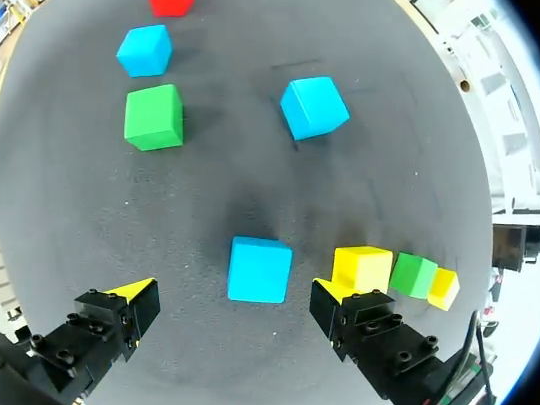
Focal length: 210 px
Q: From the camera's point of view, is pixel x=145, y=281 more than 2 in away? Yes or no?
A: yes
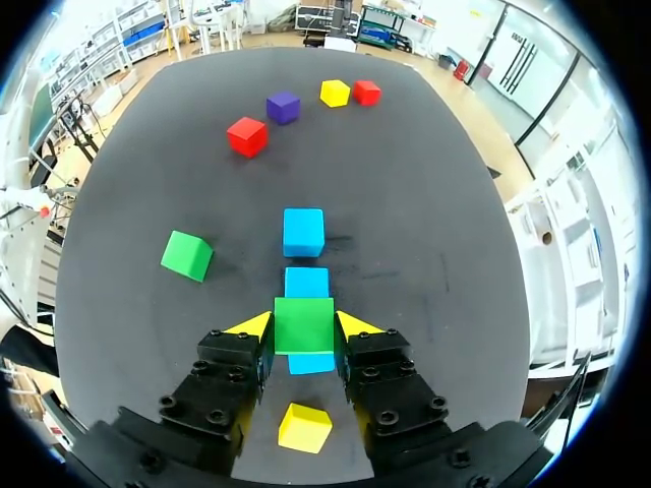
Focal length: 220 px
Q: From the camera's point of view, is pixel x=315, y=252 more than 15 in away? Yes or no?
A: no
